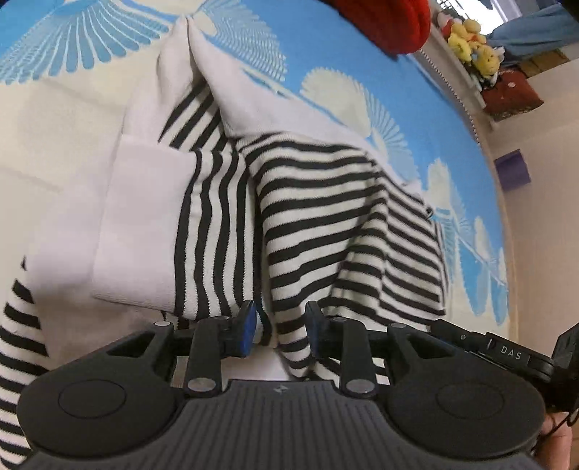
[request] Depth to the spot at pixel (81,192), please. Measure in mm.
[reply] ~126 millimetres
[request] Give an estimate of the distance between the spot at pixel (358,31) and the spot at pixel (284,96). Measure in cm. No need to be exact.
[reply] ~44 centimetres
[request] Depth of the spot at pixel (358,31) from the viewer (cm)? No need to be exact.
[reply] ~48 centimetres
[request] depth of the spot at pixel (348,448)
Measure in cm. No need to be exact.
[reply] ~4 centimetres
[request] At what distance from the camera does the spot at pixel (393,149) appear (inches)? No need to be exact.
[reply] ~15 inches
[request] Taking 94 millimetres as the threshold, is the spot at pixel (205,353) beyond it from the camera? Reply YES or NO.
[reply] NO
